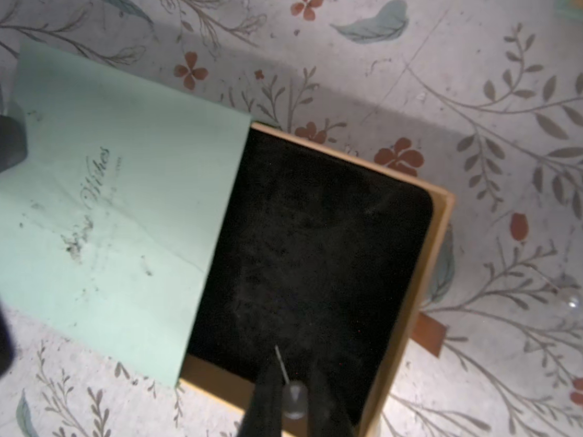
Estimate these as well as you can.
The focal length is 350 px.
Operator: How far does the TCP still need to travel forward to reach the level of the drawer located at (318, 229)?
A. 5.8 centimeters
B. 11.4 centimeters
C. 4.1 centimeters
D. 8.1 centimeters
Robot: C
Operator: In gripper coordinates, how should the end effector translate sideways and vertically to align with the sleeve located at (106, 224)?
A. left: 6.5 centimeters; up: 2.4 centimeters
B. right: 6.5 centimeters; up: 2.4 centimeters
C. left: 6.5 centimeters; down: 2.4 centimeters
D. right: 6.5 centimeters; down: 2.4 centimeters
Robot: A
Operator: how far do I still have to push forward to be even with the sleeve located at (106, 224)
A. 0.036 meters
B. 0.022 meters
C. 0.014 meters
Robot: A
